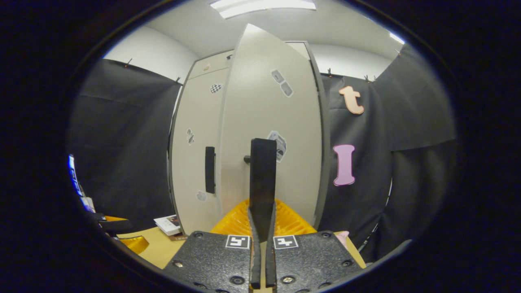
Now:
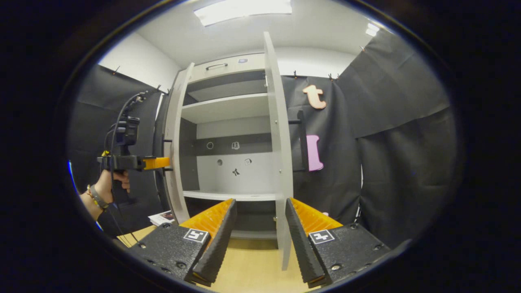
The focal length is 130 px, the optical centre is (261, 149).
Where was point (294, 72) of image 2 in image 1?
[329, 70]
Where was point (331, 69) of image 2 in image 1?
[369, 71]
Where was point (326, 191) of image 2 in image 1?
[351, 207]
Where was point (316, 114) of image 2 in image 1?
[353, 120]
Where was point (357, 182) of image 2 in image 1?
[384, 199]
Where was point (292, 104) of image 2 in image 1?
[328, 106]
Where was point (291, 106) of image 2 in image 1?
[327, 108]
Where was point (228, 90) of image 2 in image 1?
hidden
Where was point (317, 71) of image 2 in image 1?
[354, 71]
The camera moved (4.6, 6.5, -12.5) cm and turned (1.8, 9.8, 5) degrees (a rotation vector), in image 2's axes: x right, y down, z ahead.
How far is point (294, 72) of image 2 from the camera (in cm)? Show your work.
Same point in image 1: (329, 70)
Lens distortion: too large to triangulate
Depth ~ 105.6 cm
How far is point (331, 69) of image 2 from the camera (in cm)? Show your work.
Same point in image 1: (369, 71)
Lens distortion: too large to triangulate
Depth ~ 103.7 cm
